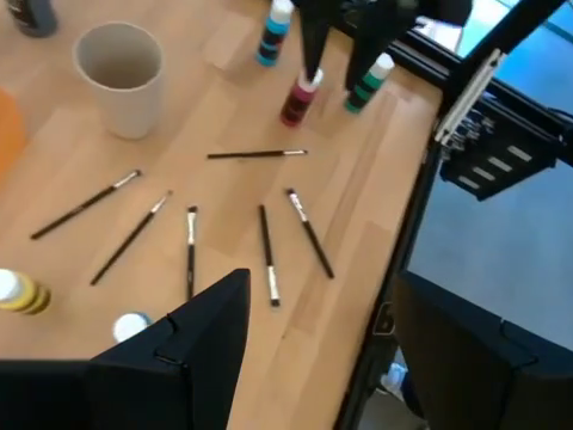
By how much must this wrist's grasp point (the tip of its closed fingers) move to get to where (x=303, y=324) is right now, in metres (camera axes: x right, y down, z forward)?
(0.012, 0.114, 0.363)

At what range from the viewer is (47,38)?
1.667 feet

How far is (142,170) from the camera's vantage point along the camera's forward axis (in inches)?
19.02

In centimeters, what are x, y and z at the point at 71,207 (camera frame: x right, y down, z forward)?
(-25.1, -0.9, 44.5)

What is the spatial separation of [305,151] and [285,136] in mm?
34

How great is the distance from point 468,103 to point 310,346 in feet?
1.444

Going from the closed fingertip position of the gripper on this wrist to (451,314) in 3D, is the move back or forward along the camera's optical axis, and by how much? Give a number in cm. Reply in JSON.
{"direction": "back", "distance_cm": 3.3}

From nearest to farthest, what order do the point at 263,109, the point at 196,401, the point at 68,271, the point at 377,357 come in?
1. the point at 196,401
2. the point at 68,271
3. the point at 377,357
4. the point at 263,109

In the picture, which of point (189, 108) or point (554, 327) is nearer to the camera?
point (189, 108)

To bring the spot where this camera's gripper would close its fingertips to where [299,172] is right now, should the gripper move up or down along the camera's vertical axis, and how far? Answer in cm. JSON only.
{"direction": "up", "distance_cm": 7.9}

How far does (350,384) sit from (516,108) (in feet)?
1.863

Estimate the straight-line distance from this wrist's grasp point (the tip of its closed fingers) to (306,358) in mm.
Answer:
381

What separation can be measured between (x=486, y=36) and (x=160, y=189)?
51.8 centimetres

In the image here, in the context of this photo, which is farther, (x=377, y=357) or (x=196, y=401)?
(x=377, y=357)

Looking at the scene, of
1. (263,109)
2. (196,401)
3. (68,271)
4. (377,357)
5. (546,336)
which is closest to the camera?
(196,401)

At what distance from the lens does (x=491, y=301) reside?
1.557 meters

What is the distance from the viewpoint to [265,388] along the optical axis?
0.436 metres

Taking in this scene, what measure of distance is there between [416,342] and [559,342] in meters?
1.919

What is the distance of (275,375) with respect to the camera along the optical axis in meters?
0.443

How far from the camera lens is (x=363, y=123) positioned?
0.603 metres

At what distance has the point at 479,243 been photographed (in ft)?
5.376

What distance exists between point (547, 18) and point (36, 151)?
26.45 inches

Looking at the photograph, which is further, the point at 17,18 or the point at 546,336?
the point at 546,336

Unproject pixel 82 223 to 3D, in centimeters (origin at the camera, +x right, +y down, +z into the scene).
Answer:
(-23.5, 1.0, 44.3)

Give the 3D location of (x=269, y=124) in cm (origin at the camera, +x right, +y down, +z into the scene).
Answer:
(-2.5, -12.9, 55.5)

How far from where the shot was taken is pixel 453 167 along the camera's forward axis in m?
0.810

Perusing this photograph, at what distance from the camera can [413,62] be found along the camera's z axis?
0.656 meters
